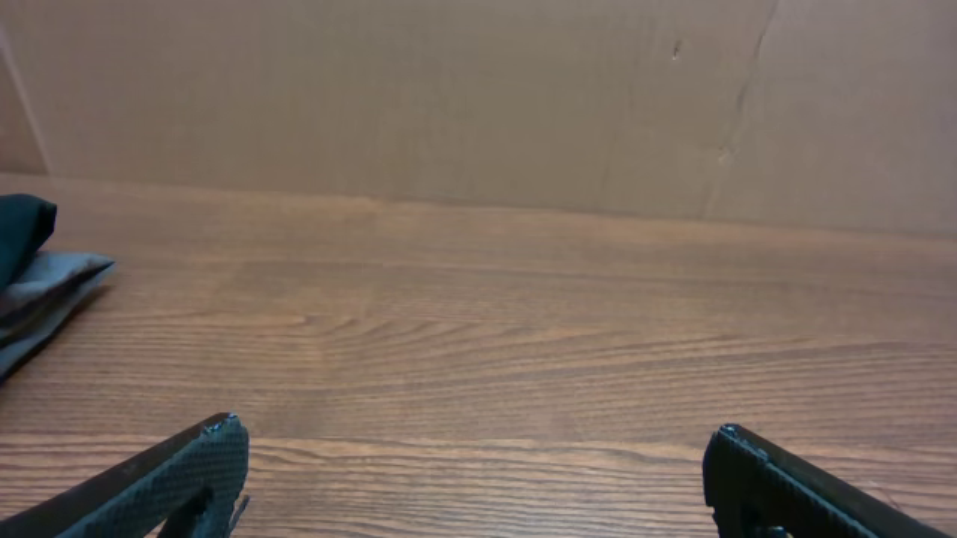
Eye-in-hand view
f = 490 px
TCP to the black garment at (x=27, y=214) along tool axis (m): 0.232
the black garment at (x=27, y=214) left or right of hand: left
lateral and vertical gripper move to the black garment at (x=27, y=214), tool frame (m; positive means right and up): (-0.301, -0.035)
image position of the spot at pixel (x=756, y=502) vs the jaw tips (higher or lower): lower
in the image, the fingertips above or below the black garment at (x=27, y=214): below
